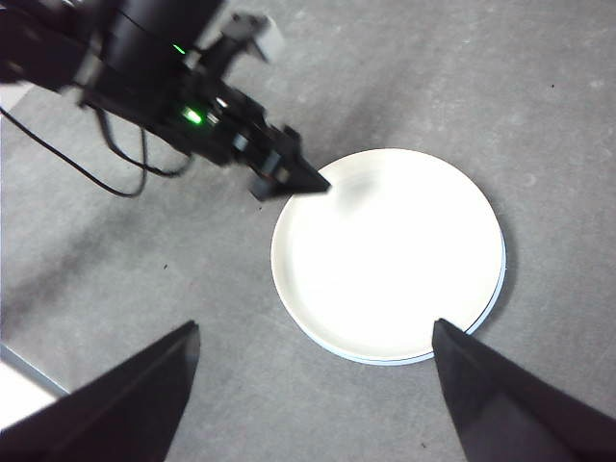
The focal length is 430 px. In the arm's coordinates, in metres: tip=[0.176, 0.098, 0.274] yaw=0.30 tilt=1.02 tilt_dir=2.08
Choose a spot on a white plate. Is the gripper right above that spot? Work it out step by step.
White plate: at (392, 252)
Where the gripper would land: (421, 460)
Error right in the picture ≈ -0.002 m
Error up in the picture ≈ 0.172 m
Picture right, in the arm's axes = (cos(yaw), sin(yaw)) = (cos(0.30), sin(0.30)) = (0.955, 0.296)
Picture up, in the arm's axes = (-sin(yaw), cos(yaw)) = (-0.296, 0.955)
Move = error right · picture right + error up · picture up = -0.002 · (0.955, 0.296) + 0.172 · (-0.296, 0.955) = (-0.053, 0.164) m
Target = tip + move = (0.176, 0.098) + (-0.053, 0.164) = (0.123, 0.262) m
Length of the move = √((-0.053)² + 0.164²) = 0.172 m
Lined up (within 0.02 m)? 0.172 ≥ 0.02, so no
